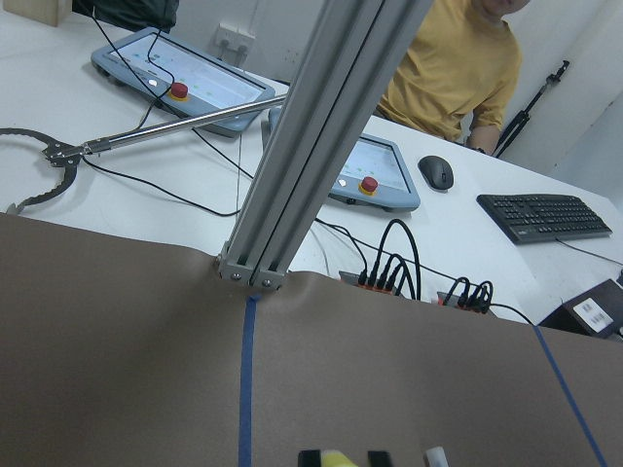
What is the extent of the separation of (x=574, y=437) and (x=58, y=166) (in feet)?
2.358

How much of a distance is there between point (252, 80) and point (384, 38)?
0.690 m

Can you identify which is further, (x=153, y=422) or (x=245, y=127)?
(x=245, y=127)

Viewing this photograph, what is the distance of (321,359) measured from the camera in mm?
438

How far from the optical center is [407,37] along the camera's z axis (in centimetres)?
32.4

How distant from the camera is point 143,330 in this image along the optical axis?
0.386 metres

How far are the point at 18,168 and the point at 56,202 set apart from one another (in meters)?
0.077

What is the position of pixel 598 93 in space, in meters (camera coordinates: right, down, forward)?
(1.218, -0.602, 1.912)

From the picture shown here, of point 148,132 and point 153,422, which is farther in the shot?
point 148,132

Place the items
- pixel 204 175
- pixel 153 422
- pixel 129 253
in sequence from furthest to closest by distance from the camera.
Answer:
pixel 204 175 > pixel 129 253 > pixel 153 422

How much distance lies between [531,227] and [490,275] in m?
0.251

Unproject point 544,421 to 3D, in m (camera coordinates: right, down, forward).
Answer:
(0.257, 0.206, 0.496)

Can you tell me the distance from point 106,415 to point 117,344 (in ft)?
0.194

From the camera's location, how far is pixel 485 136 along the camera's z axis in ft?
5.248

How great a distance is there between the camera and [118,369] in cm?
35.5

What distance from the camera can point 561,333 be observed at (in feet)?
2.055

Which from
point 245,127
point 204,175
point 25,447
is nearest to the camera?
point 25,447

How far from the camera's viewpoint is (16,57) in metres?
0.757

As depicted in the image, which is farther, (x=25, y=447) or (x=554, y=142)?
(x=554, y=142)

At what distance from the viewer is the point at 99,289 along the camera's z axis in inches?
15.65

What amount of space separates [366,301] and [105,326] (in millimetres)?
275

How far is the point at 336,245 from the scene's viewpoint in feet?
2.406

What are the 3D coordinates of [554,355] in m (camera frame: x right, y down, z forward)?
(0.315, 0.156, 0.585)
